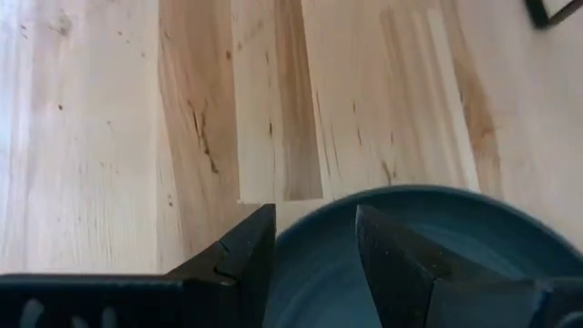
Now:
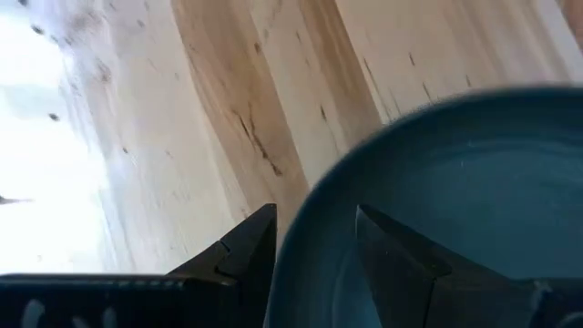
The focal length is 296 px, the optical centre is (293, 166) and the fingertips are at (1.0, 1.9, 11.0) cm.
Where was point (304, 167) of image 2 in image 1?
[241, 174]
